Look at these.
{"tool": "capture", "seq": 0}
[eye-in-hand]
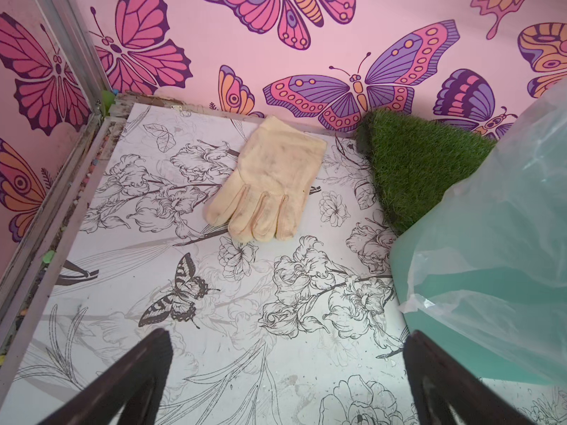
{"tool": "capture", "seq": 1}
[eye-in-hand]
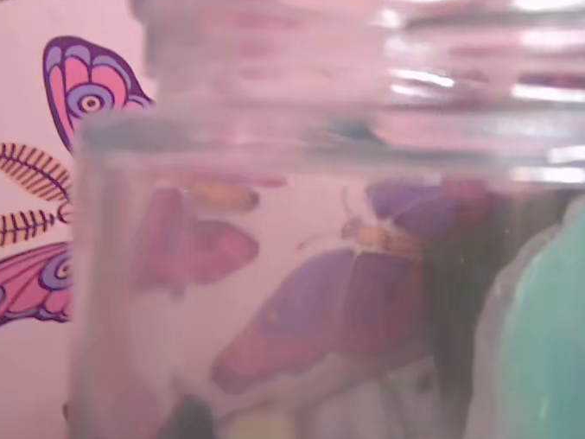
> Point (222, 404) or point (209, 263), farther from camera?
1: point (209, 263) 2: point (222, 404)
1
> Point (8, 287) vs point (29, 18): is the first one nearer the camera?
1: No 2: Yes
1
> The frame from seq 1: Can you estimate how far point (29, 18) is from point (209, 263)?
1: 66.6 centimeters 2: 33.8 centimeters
2
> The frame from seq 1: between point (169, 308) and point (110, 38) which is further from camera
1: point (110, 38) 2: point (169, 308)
1
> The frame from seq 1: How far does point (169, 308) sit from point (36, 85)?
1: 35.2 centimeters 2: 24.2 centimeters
1
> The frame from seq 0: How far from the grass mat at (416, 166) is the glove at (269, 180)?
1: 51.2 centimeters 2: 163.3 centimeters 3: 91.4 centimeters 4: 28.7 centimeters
4
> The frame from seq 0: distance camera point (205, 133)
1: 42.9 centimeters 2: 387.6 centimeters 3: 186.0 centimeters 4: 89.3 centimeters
1
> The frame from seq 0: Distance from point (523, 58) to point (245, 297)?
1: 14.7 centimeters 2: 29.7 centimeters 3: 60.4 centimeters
3
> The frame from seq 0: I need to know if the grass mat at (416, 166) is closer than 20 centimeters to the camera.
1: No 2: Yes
1
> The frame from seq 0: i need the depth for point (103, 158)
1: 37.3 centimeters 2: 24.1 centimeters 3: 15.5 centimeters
1
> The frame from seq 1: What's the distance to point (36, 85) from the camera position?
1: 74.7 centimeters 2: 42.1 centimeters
2
